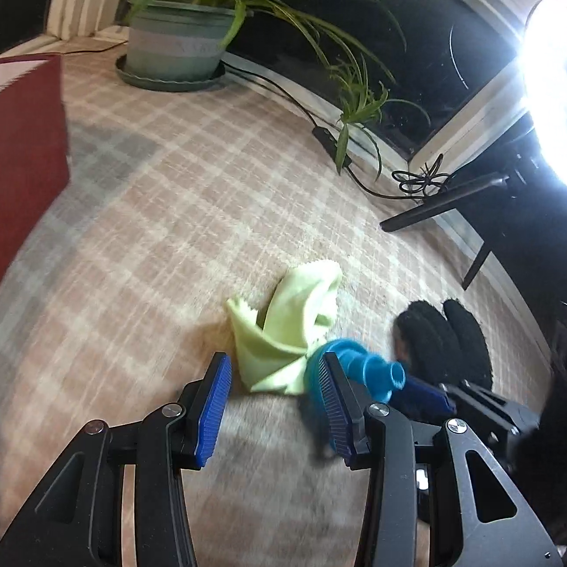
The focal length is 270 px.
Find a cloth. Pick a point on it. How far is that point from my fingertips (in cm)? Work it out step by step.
Where the fingertips would meet: pixel (275, 360), depth ≈ 13.1 cm
Cloth: pixel (274, 353), depth ≈ 12.5 cm
Forward = object depth - fingertip depth = 12.5 - 13.1 = -0.6 cm
Right of the fingertips ≈ 0.0 cm
Down from the fingertips ≈ -0.5 cm
Total distance = √(forward² + right² + down²) = √((-0.6)² + 0.0² + (-0.5)²) = 0.8 cm
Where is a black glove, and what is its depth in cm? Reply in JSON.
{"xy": [438, 349], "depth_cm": 18.6}
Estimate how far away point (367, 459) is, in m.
0.06
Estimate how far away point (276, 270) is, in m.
0.19
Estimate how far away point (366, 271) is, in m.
0.23
